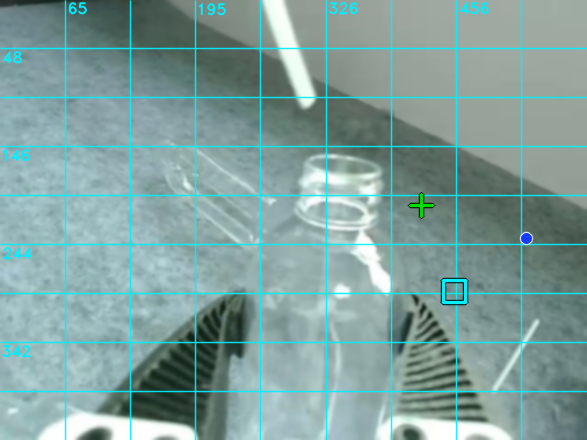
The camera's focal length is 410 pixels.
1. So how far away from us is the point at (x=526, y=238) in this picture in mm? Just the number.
344
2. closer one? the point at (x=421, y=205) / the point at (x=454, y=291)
point at (x=454, y=291)
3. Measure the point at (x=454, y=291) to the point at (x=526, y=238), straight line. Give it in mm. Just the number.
109
